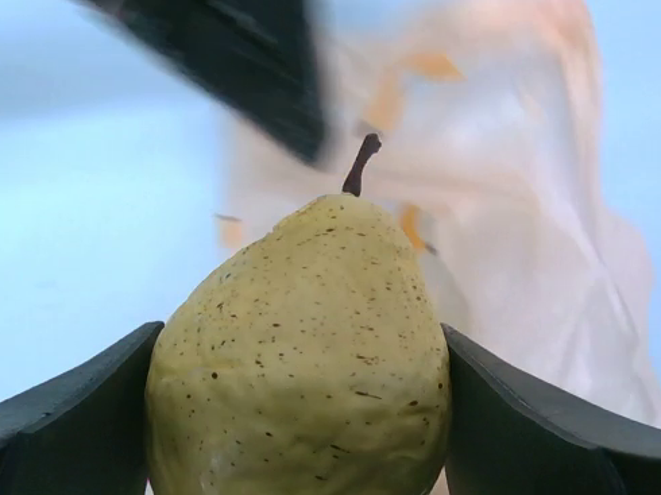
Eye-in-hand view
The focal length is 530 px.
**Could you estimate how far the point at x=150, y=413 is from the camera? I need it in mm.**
Close to 110 mm.

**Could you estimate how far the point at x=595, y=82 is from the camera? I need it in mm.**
Close to 468 mm.

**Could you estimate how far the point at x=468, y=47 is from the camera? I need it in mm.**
Close to 450 mm.

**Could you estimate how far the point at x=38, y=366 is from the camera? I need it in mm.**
Close to 342 mm.

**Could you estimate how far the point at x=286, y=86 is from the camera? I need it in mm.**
Close to 188 mm.

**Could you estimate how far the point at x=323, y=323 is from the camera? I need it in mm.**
Close to 105 mm.

